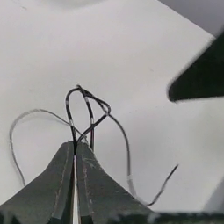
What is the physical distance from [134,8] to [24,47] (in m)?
0.278

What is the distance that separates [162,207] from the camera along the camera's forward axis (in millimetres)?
400

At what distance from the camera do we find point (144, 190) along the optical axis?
40.6 centimetres

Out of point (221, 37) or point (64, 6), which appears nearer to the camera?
point (221, 37)

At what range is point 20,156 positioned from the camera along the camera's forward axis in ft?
1.245

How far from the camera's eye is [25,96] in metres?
0.443

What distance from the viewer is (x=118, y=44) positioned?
1.943 feet

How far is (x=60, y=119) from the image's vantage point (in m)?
0.435

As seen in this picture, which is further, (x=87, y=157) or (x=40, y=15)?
(x=40, y=15)

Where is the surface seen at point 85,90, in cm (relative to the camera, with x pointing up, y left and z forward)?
(3.0, 3.8, 48.7)

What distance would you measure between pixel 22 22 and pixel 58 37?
64 mm

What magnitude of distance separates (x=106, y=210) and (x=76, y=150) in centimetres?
5.9

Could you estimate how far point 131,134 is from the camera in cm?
45.9

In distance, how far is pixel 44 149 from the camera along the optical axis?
39.7cm

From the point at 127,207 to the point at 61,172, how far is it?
0.032m

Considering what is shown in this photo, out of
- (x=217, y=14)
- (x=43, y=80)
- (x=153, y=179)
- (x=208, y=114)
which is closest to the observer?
(x=153, y=179)

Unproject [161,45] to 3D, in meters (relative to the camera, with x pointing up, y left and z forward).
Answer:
(0.121, -0.089, 0.634)
